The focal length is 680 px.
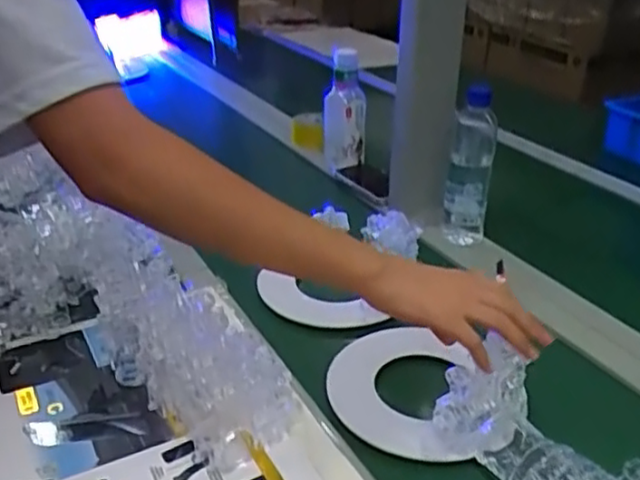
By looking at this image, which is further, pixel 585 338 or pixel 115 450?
pixel 585 338

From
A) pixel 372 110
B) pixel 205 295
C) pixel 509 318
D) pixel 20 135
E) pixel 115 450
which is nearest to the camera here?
pixel 20 135

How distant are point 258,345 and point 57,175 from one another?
0.527 metres

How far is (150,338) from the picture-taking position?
64.6cm

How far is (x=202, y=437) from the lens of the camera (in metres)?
0.613

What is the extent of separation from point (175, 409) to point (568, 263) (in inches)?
32.14

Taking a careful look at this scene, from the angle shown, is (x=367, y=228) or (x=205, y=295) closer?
(x=205, y=295)

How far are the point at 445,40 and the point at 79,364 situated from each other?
57.4cm

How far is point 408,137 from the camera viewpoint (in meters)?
0.925

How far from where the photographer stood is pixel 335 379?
2.294ft

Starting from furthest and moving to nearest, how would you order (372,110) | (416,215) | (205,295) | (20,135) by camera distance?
(372,110)
(416,215)
(205,295)
(20,135)

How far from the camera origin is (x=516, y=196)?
43.96 inches

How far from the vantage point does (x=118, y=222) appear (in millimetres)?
784

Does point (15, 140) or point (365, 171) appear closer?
point (15, 140)

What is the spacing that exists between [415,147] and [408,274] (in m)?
0.435

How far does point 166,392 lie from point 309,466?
0.152m

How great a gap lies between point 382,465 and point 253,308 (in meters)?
0.293

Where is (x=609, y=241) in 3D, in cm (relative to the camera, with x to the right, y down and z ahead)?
(49.4, 0.2, 116.3)

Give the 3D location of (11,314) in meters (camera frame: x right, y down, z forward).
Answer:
(-0.344, 0.083, 0.759)

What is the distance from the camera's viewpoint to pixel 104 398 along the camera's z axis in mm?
676

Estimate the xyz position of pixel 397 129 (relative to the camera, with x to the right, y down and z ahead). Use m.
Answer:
(0.103, -0.147, 0.909)

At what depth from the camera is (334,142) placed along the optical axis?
3.773ft

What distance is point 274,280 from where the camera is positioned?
0.814 meters
